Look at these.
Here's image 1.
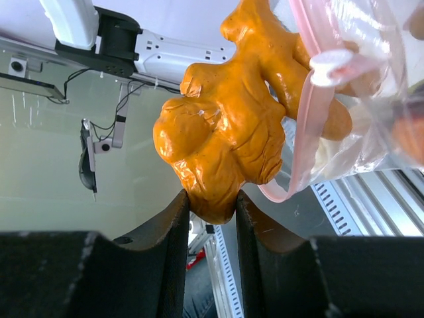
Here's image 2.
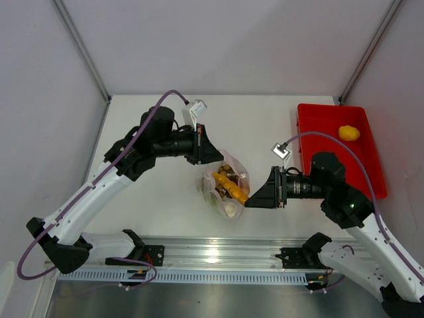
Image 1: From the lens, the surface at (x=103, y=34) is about 17 in away.
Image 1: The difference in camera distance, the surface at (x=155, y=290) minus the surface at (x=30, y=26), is -23 in.
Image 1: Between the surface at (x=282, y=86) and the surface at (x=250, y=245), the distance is 4 in.
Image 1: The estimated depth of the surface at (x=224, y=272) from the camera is 29 in.
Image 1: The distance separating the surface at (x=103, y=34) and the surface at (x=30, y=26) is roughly 15 in.
